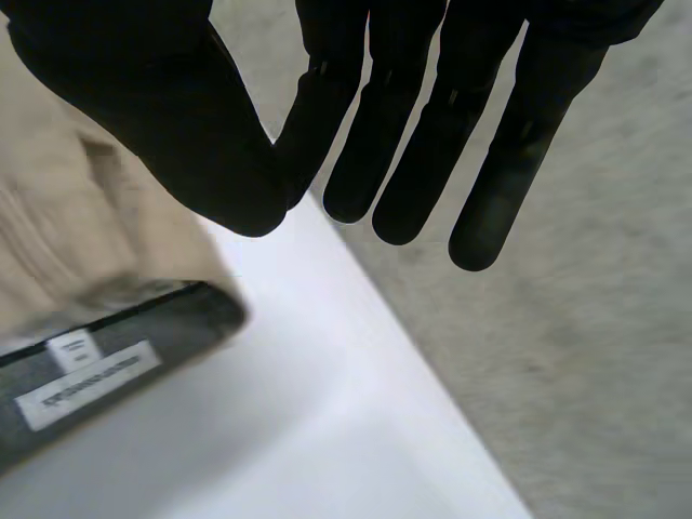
I need to know which of the spot at 450,161 and the spot at 293,74 is farther from the camera. Use a full sentence.
Answer:
As for the spot at 450,161 and the spot at 293,74, the farther away is the spot at 293,74.
Give the 3D distance separating the spot at 332,202 and the spot at 293,74. Use a full sentence.
Answer:
Measured in 3D, the distance from the spot at 332,202 to the spot at 293,74 is 56.1 cm.
does the spot at 446,477 sit further than 20 cm away from the lens
Answer:
Yes
How much farther from the camera is the spot at 671,155 than the spot at 332,202? Use a full sentence.
Answer:
Depth-wise, the spot at 671,155 exceeds the spot at 332,202 by 30.0 cm.
Find the difference in distance from the camera, the spot at 288,43 versus the spot at 289,302. Use a full sentence.
Answer:
From the viewpoint, the spot at 288,43 is farther than the spot at 289,302 by approximately 22.1 cm.
